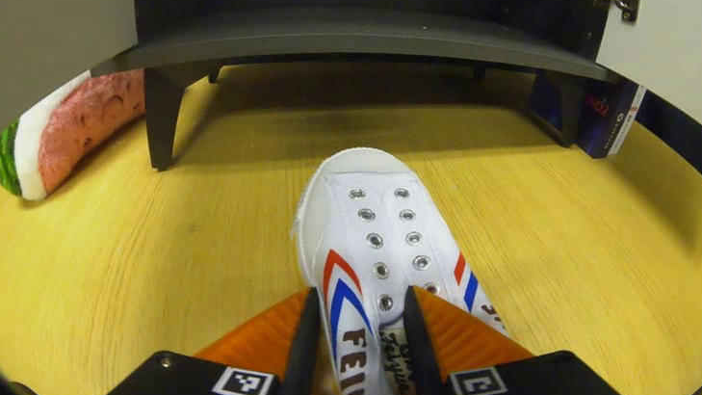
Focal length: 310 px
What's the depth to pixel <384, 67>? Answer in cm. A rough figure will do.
Roughly 51 centimetres.
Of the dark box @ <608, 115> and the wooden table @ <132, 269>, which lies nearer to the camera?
The wooden table.
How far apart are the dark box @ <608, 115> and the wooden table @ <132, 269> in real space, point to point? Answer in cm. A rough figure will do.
Roughly 53 centimetres.
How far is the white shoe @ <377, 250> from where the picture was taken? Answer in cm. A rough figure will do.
Roughly 15 centimetres.
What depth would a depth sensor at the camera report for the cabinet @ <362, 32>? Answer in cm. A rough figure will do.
Roughly 19 centimetres.
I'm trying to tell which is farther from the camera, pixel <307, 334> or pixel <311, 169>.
Pixel <311, 169>.
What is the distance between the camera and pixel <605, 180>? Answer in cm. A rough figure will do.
Roughly 28 centimetres.
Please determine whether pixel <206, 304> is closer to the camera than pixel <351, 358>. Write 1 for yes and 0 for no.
0
